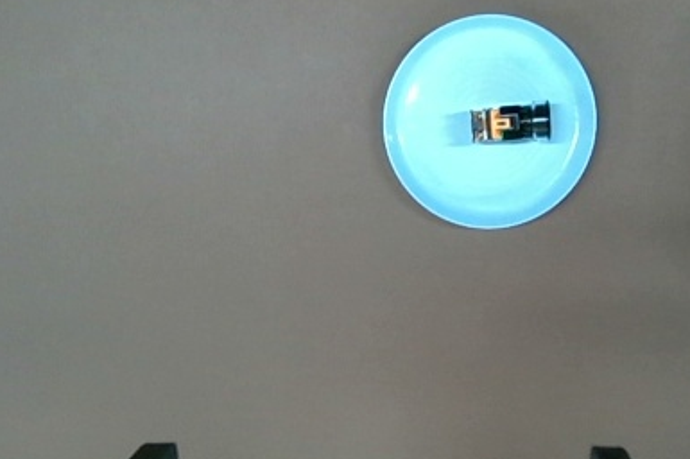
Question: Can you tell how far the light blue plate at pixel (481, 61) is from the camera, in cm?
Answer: 60.6 centimetres.

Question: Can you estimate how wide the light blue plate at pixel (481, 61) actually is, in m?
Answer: 0.184 metres.

